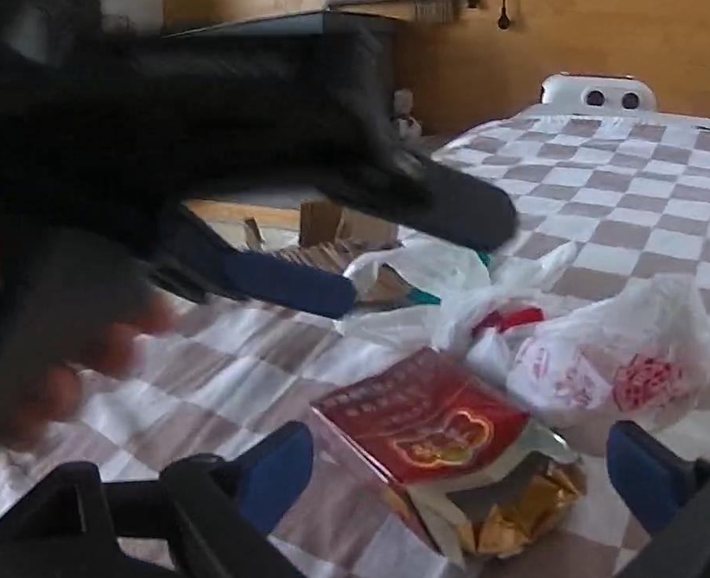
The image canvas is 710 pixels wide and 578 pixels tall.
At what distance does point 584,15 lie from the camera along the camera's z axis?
4.139 ft

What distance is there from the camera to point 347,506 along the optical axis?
7.42 inches

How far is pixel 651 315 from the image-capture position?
0.15 m

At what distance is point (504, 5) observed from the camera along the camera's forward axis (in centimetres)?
135.5

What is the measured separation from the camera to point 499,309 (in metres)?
0.22

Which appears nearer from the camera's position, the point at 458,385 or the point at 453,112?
the point at 458,385

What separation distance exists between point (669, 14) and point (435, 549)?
1.42m

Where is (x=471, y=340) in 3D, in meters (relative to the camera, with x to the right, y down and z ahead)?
(0.044, 0.020, 0.220)

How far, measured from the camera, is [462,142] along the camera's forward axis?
2.016 feet

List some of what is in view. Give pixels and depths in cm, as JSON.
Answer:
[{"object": "red snack packet", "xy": [430, 428], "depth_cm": 18.5}]

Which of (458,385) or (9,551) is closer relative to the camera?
(9,551)

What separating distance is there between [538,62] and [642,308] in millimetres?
1409

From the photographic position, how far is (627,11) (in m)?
1.20

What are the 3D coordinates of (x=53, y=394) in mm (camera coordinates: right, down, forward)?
(-80, 27, 138)

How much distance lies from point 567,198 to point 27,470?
1.344ft

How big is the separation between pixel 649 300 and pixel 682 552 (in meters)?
0.10

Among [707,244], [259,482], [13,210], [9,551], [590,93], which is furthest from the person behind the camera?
[590,93]

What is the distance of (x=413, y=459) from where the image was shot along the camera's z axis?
173 mm
